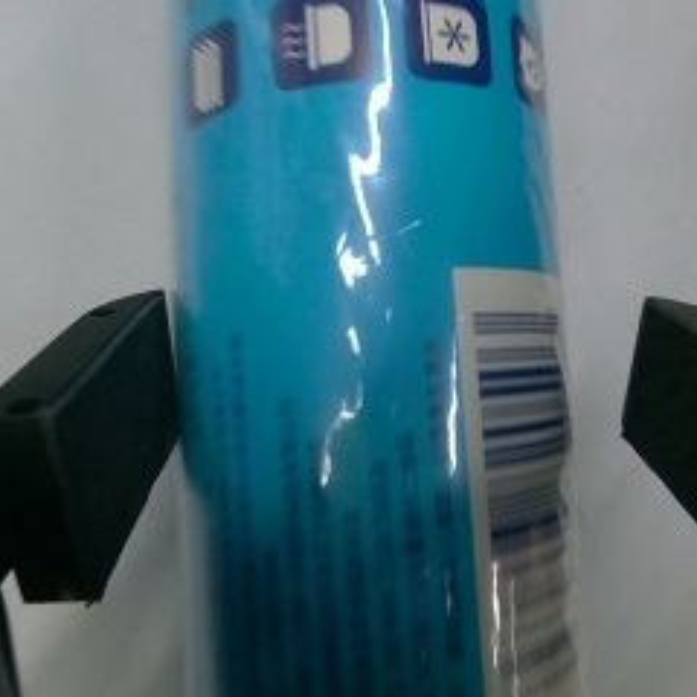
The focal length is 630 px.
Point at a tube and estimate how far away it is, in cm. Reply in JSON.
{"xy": [370, 361], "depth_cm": 7.6}
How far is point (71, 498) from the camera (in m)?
0.071
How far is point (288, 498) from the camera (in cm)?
7.6
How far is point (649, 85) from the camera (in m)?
0.138
